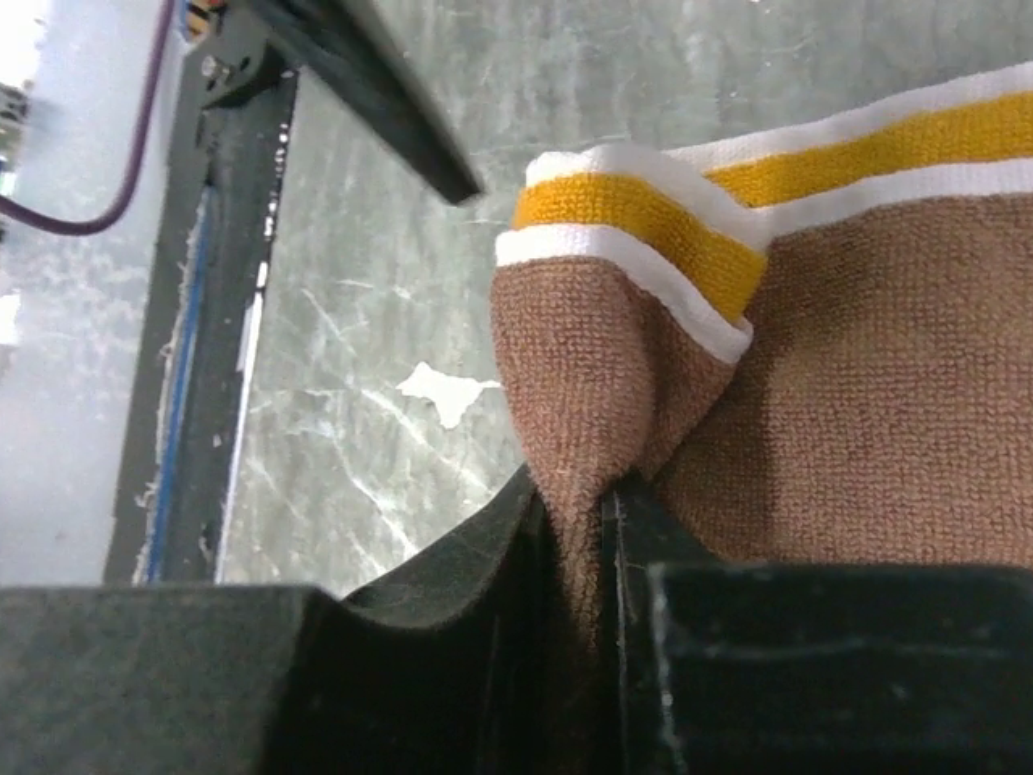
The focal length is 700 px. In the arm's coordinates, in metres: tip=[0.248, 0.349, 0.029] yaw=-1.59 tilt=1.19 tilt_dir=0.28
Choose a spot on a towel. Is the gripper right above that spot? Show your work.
Towel: at (899, 318)
Spot straight below the gripper: (601, 474)
Error right in the picture ≈ 0.066 m
Error up in the picture ≈ 0.023 m
Picture right, in the arm's axes = (cos(yaw), sin(yaw)) = (cos(-1.59), sin(-1.59)) = (-0.019, -1.000)
Picture up, in the arm's axes = (-sin(yaw), cos(yaw)) = (1.000, -0.019)
Move = error right × picture right + error up × picture up = 0.066 × (-0.019, -1.000) + 0.023 × (1.000, -0.019) = (0.022, -0.066) m
Goal = tip + move = (0.248, 0.349) + (0.022, -0.066) = (0.270, 0.283) m
Length of the move = √(0.022² + (-0.066)²) = 0.070 m
Lined up (within 0.02 m)? 0.070 ≥ 0.02, so no
